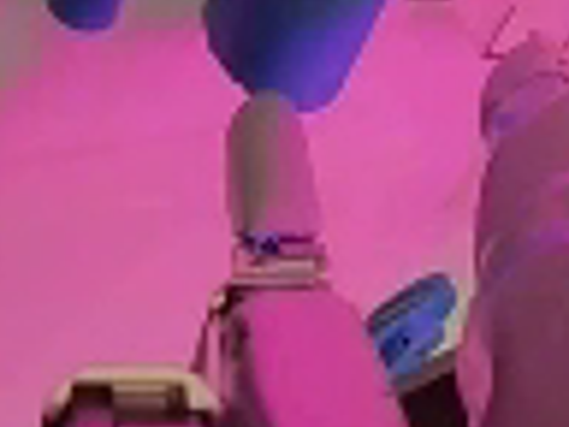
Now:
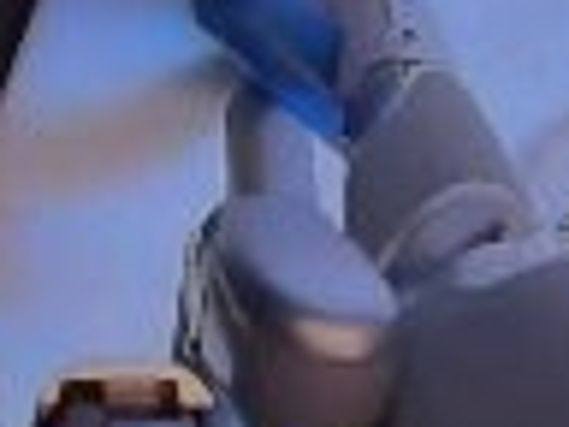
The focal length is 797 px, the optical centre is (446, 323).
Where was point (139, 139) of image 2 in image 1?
[14, 69]
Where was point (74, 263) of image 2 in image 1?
out of view
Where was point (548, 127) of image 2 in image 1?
out of view
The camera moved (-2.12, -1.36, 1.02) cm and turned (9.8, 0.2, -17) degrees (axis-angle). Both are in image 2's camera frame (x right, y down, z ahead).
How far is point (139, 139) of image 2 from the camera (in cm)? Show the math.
Same point in image 1: (14, 69)
Lens distortion: too large to triangulate
Depth ≈ 13.5 cm
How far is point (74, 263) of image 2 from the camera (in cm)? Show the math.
Same point in image 1: out of view, so can't triangulate
Depth ≈ 15.7 cm
